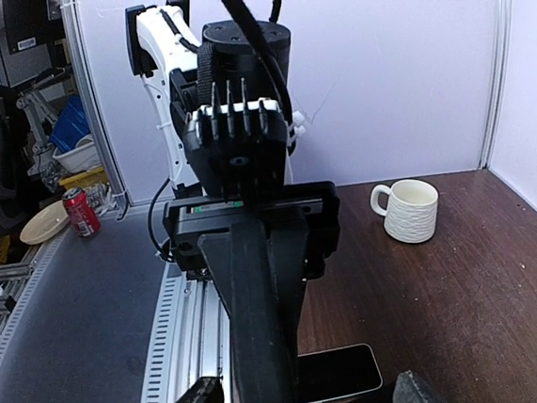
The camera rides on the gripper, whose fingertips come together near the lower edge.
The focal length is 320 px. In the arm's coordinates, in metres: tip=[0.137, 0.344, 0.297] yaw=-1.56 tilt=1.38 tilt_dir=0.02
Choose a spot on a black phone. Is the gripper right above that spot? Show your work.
Black phone: at (343, 372)
Spot straight below the gripper: below the picture
Gap right in the picture ≈ 0.031 m
Gap up in the picture ≈ 0.158 m
Picture right, in the arm's axes = (cos(yaw), sin(yaw)) = (cos(-1.56), sin(-1.56)) = (0.011, -1.000)
Picture up, in the arm's axes = (-sin(yaw), cos(yaw)) = (1.000, 0.011)
Move = gap right · picture right + gap up · picture up = 0.031 · (0.011, -1.000) + 0.158 · (1.000, 0.011) = (0.158, -0.029) m
Target = tip + move = (0.137, 0.344) + (0.158, -0.029) = (0.295, 0.315) m
Distance to move = √(0.158² + (-0.029)²) = 0.161 m
Lined up (within 0.02 m)? 0.161 ≥ 0.02, so no
